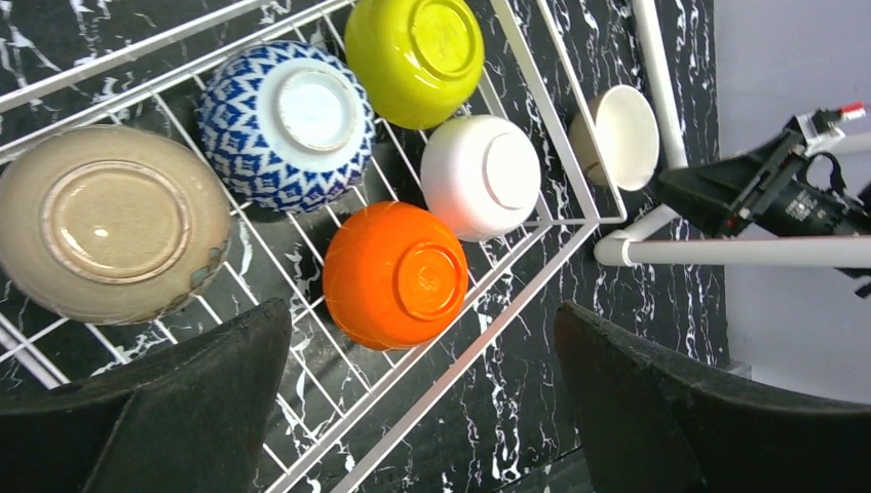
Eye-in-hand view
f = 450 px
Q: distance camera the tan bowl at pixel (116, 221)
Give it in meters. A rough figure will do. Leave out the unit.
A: 0.20
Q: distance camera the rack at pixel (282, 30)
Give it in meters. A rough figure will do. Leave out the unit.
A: 0.31
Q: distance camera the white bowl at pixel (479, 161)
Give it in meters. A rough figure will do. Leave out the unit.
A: 0.34
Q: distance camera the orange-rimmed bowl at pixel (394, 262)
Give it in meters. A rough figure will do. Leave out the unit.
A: 0.30
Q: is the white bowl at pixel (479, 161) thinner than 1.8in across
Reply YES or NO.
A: NO
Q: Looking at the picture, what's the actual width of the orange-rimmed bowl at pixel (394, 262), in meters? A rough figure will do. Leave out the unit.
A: 0.10
